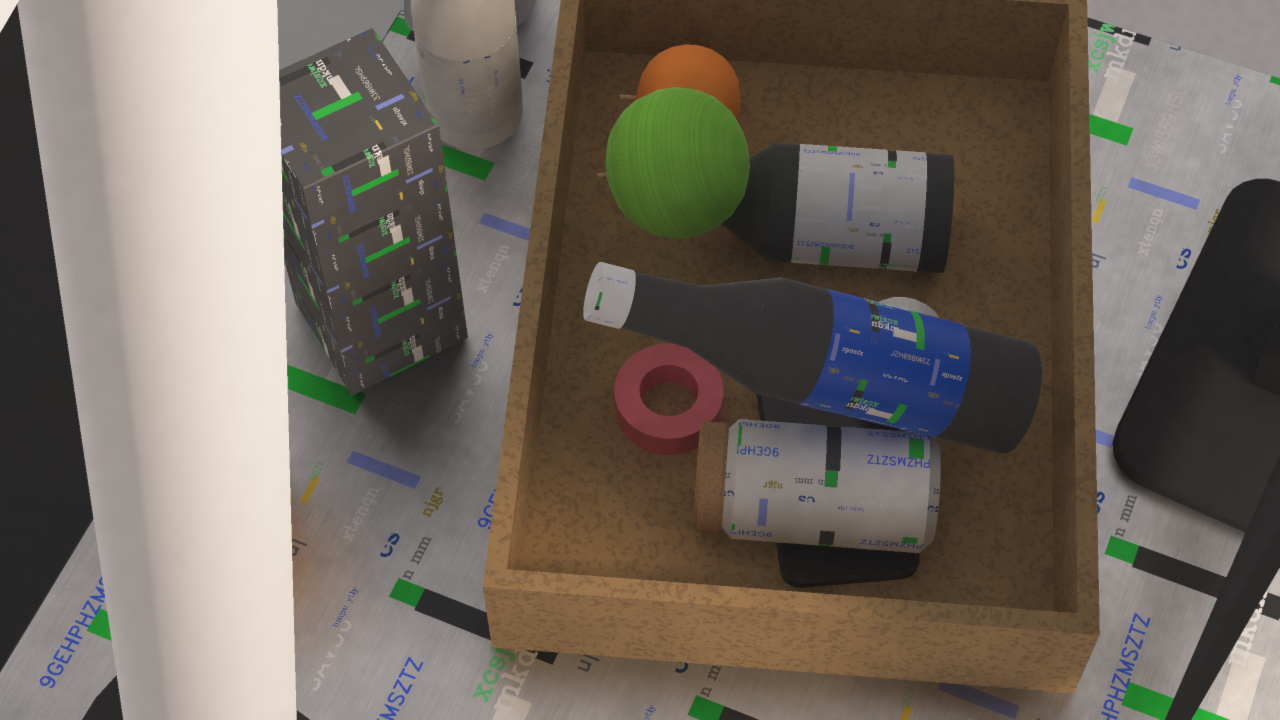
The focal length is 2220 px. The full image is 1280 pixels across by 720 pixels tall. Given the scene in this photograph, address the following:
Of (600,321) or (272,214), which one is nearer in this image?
(272,214)

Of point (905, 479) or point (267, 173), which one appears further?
point (905, 479)

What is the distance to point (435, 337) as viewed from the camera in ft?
4.013

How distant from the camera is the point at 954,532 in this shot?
1.178 meters

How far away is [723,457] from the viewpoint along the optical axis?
1133 mm

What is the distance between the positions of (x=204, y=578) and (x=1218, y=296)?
68.6cm

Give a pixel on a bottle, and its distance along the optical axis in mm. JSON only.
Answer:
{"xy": [848, 207], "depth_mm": 1210}

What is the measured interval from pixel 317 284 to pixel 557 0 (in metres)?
0.306

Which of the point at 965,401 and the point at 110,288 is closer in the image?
the point at 110,288

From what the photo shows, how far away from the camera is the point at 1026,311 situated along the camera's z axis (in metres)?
1.247

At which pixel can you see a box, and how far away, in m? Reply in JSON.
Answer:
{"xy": [367, 213], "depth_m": 1.095}

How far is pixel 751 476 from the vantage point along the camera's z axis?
3.697 feet

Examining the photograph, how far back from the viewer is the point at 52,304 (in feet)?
5.732

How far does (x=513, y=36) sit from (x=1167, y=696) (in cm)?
50.5

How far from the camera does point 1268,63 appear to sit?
95.73 inches

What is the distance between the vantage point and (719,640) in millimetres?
1116

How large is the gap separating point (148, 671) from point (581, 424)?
0.432 metres

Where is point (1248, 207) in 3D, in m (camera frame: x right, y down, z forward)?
(0.350, -0.088, 1.274)

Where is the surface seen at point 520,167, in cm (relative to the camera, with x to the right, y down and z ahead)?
(-7.0, -11.3, 130.2)
